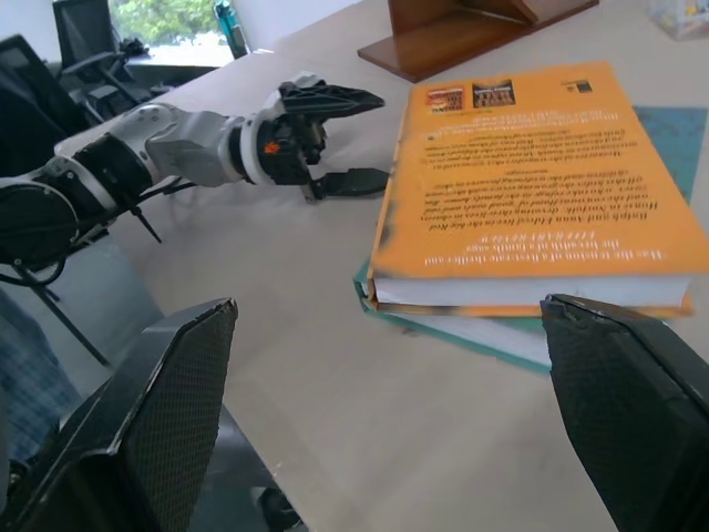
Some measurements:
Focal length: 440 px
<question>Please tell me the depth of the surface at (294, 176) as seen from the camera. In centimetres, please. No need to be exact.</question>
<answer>37 cm</answer>
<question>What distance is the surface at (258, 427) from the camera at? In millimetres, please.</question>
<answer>255 mm</answer>
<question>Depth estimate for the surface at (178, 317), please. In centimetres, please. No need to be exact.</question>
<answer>8 cm</answer>
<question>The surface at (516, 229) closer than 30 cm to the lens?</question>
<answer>Yes</answer>
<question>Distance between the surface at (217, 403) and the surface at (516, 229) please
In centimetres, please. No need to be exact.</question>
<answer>19 cm</answer>
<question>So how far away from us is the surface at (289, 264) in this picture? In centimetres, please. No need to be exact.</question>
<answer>35 cm</answer>
